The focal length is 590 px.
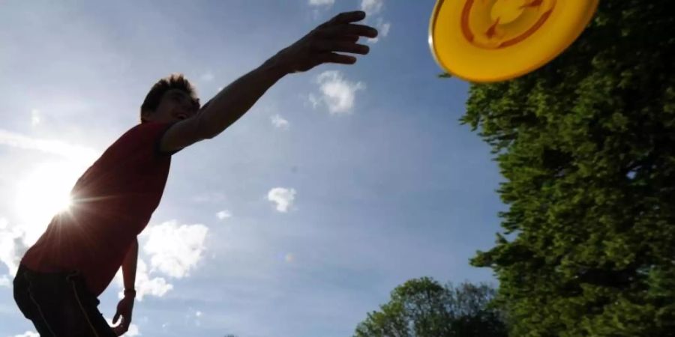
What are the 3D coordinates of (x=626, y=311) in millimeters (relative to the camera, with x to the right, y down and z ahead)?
(5974, 2952, 12219)

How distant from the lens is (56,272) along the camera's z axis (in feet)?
8.75

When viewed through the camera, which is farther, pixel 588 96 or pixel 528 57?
pixel 588 96

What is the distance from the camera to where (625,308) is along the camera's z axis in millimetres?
12266

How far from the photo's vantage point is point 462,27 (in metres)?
5.57

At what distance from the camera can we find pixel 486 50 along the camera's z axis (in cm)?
564

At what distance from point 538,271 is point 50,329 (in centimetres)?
1341

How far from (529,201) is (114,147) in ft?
42.3

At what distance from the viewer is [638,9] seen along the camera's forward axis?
40.0ft

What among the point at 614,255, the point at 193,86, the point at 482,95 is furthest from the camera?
the point at 482,95

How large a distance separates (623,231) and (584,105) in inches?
110

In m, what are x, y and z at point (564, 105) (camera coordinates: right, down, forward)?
(5.12, -1.41, 13.34)

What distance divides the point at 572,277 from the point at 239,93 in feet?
43.5

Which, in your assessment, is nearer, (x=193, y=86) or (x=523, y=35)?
(x=193, y=86)

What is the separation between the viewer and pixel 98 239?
107 inches

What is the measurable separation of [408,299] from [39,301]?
164ft

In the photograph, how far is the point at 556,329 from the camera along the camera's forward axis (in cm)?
1421

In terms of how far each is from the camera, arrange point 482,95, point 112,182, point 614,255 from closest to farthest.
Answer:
point 112,182 → point 614,255 → point 482,95

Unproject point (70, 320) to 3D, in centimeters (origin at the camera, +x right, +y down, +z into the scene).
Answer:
(-116, 66, 257)

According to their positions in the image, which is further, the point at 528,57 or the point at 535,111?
the point at 535,111

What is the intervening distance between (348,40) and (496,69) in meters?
3.75

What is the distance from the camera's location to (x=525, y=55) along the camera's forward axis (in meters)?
5.45

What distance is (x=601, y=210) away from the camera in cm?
1280
